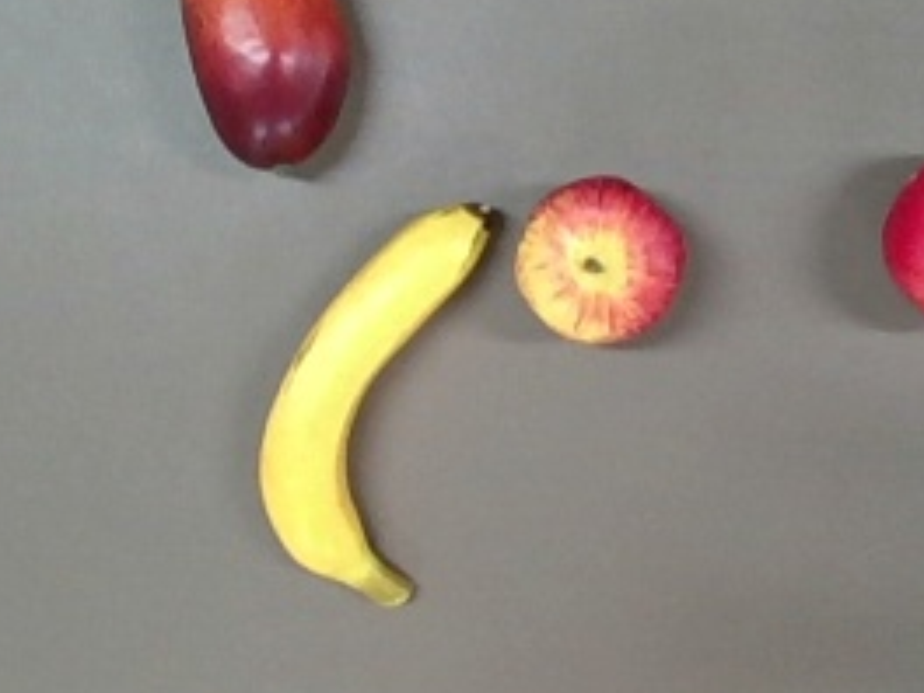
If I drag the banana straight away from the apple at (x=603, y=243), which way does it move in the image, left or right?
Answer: left
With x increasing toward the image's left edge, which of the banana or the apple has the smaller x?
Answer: the apple
